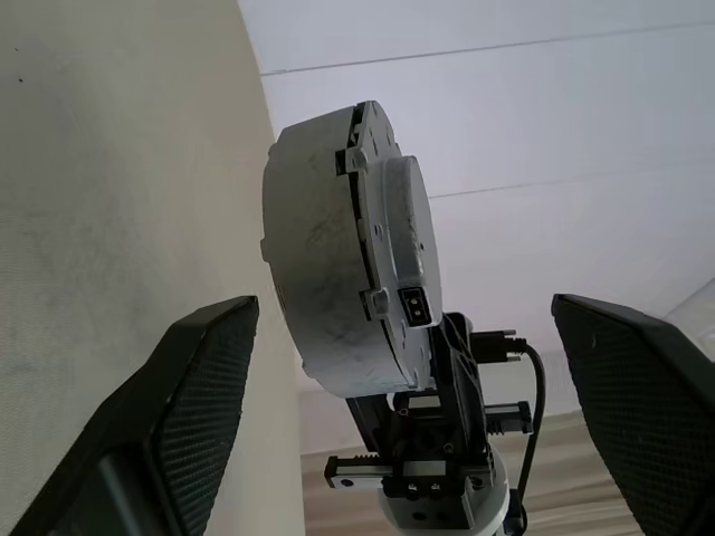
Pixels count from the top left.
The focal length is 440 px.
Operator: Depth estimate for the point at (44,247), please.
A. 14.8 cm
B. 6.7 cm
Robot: A.
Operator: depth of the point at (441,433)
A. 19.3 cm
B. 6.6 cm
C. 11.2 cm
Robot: A.
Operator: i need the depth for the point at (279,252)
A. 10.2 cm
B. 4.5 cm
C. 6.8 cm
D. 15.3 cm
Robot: A.
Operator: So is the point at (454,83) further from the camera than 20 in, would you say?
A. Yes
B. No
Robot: A.
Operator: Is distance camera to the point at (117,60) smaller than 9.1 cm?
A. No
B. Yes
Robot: A.
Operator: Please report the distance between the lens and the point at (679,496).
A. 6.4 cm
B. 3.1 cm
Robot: A.
